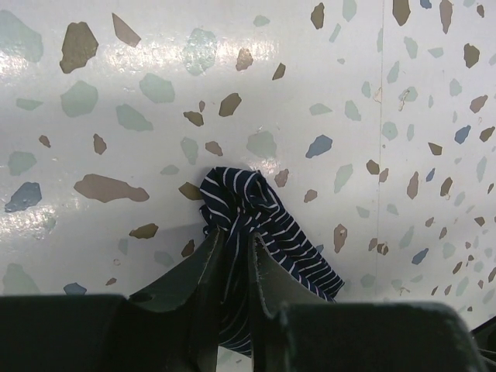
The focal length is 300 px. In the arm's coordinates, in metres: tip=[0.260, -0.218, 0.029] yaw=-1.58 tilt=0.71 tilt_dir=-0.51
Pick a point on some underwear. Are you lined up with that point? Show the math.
Underwear: at (260, 212)
Spot straight below the gripper: (236, 238)
Gap right in the image: about 0.014 m
Gap up in the image: about 0.010 m
Image right, in the arm's axes = (cos(yaw), sin(yaw)) = (cos(-1.58), sin(-1.58)) = (-0.009, -1.000)
Image up, in the arm's axes = (-sin(yaw), cos(yaw)) = (1.000, -0.009)
Move = gap right * image right + gap up * image up = 0.014 * (-0.009, -1.000) + 0.010 * (1.000, -0.009) = (0.010, -0.014) m
New position = tip + move = (0.260, -0.218) + (0.010, -0.014) = (0.270, -0.232) m
Length of the move = sqrt(0.010^2 + (-0.014)^2) = 0.017 m
Lined up (within 0.02 m)? 0.017 < 0.02, so yes
